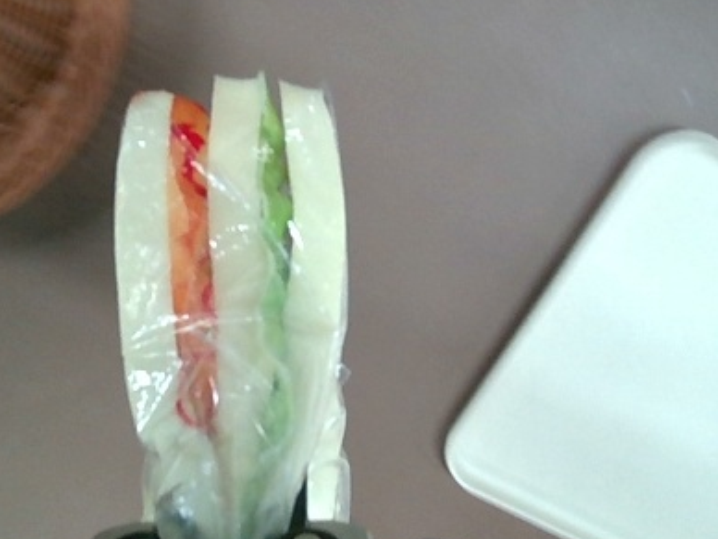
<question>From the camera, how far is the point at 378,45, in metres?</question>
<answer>0.402 meters.</answer>
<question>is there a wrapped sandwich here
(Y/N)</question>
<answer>Y.</answer>
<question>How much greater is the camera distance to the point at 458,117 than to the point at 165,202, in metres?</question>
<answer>0.286 meters.</answer>
